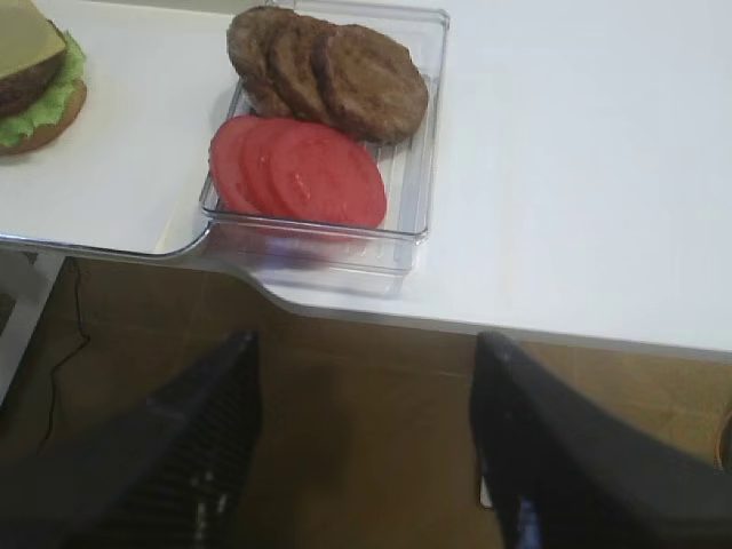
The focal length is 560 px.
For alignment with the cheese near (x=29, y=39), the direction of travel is left.
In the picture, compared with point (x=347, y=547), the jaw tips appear higher.
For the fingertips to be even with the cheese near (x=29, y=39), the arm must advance 31.0 cm.
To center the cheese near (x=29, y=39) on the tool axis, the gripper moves 23.1 cm left and 6.5 cm up.
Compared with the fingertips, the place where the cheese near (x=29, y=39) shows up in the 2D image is higher.
